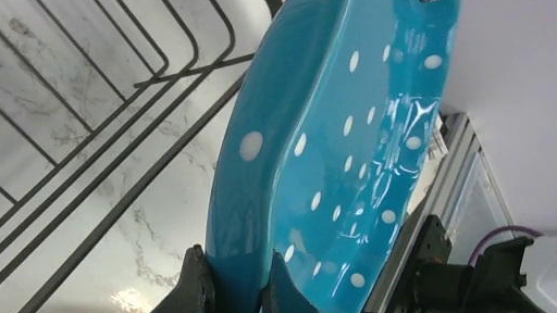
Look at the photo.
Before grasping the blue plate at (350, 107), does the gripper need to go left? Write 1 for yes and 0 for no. 0
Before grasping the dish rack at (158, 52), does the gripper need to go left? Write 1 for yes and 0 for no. 1
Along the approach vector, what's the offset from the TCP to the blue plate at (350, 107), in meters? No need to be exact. 0.08 meters more.
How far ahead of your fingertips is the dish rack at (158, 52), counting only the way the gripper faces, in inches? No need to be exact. About 8 inches, forward only.
